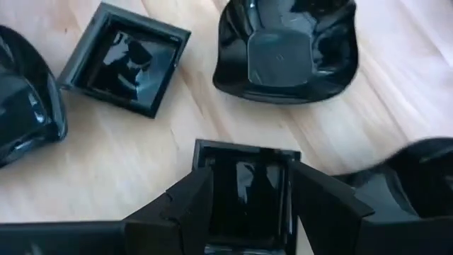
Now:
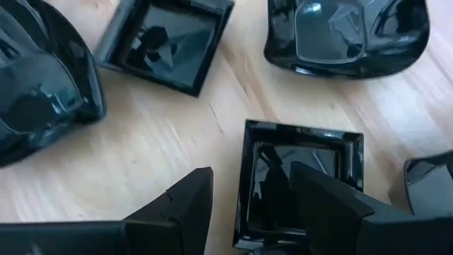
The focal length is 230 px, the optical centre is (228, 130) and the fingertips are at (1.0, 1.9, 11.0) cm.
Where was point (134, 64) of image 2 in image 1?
[98, 86]
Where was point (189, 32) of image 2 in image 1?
[150, 57]
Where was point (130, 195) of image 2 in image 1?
[93, 208]
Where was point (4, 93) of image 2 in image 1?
out of view
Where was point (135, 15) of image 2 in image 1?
[101, 41]
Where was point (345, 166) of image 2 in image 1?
[287, 179]
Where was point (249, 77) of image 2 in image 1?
[205, 98]
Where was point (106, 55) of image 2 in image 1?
[72, 78]
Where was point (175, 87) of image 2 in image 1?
[134, 108]
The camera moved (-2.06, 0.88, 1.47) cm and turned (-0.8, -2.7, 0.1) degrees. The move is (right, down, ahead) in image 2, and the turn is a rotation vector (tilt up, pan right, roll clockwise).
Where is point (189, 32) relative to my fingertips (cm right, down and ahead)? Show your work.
In image 1: (150, 57)
Lens distortion: small
Corrected for the turn = (150, 57) rotated by (0.8, 2.7, -0.1) degrees = (161, 55)
Disparity in x = 161 − 189 = -28 px
Pixels from centre = 161 − 228 = -67 px
Depth = (focal length × move right − pixels from centre × move ahead) ÷ disparity = (230 × (-2.06) − (-67) × 1.47) ÷ (-28) = (-473.8 − (-98.49)) ÷ (-28) = -375.31 ÷ (-28) = 13.4 cm
Right of the camera = (x − centre x) × depth ÷ focal length = (189 − 228) × 13.4 ÷ 230 = -2.3 cm
Down from the camera = (y − centre y) × depth ÷ focal length = (32 − 130) × 13.4 ÷ 230 = -5.7 cm
Offset = (right, down, depth) − fingertips = (-2.3, -5.7, 13.4) − (1.0, 1.9, 11.0) = (-3.3, -7.6, 2.4) cm
Between the fingers? no
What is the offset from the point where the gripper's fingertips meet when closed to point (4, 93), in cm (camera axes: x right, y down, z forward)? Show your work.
In image 1: out of view, so can't triangulate
Estimated depth ≈ 10.9 cm
Right of the camera = (x − centre x) × depth ÷ focal length = (4 − 228) × 10.9 ÷ 230 = -10.6 cm
Down from the camera = (y − centre y) × depth ÷ focal length = (93 − 130) × 10.9 ÷ 230 = -1.8 cm
Offset = (right, down, depth) − fingertips = (-10.6, -1.8, 10.9) − (1.0, 1.9, 11.0) = (-11.6, -3.7, -0.1) cm
Between the fingers? no
